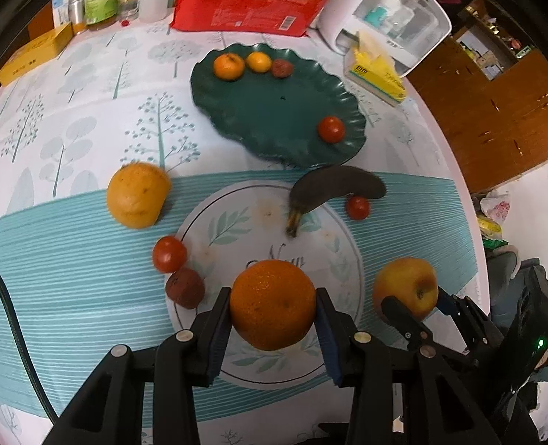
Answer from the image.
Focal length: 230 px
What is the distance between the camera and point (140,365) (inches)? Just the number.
2.3

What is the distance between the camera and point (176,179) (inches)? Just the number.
7.8

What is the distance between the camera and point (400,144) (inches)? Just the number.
13.9

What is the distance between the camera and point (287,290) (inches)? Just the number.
3.9

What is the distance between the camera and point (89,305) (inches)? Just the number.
5.3

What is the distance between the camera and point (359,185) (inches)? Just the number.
9.4

